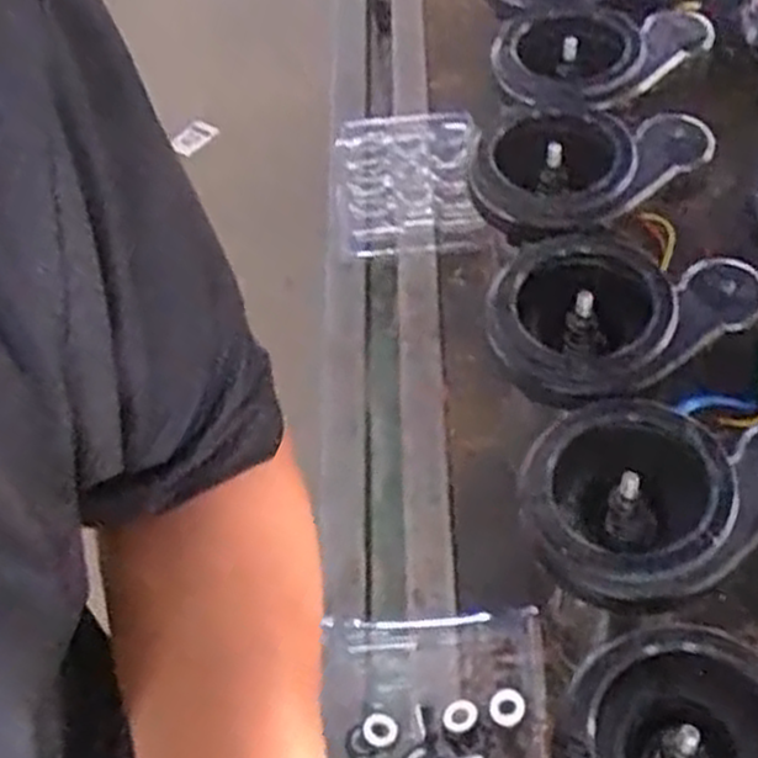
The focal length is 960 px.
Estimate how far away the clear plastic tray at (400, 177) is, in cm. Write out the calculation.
Edges: (335, 225), (487, 226)
Actual size ≈ 14.6 cm
Apparent size = √((487 − 335)² + (226 − 225)²) = 152 px
Distance from the camera = focal length × actual size ÷ apparent size = 960 × 14.6 ÷ 152 = 92.2 cm
